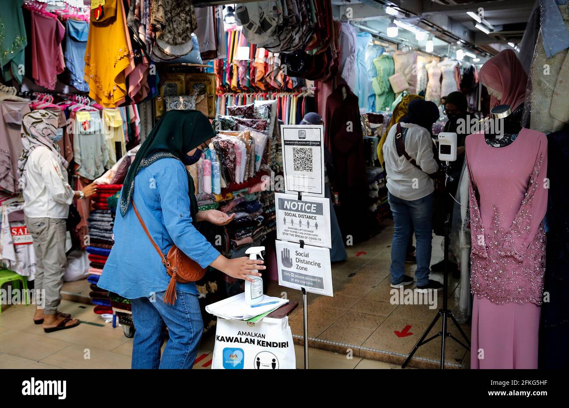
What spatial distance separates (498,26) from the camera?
25.8 feet

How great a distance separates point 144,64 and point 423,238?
2.85 metres

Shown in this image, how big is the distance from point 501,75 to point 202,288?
258cm

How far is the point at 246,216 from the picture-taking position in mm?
4398

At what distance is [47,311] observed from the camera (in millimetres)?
4410

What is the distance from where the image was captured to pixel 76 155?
18.1ft

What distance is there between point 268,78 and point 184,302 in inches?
191

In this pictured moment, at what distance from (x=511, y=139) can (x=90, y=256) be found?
346 centimetres

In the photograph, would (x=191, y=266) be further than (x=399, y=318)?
No

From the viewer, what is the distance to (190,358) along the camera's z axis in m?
2.64

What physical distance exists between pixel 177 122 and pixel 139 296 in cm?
90

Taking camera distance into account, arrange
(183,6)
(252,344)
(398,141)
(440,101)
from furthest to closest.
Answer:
1. (440,101)
2. (398,141)
3. (183,6)
4. (252,344)

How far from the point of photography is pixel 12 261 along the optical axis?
16.4 feet

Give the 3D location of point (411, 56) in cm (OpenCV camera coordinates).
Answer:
(203, -237, 836)

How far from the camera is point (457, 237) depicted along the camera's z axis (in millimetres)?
4227

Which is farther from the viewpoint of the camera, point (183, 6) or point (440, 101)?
point (440, 101)

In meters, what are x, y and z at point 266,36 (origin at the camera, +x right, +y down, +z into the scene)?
(-0.14, -1.34, 4.14)

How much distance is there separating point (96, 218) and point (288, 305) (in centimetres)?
242

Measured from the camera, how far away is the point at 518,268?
2.87m

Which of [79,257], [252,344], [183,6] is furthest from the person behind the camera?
[79,257]

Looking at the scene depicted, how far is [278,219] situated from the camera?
3.00m

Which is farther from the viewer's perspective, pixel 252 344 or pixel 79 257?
pixel 79 257

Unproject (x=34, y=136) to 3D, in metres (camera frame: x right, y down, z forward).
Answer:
(-2.04, -0.55, 4.26)
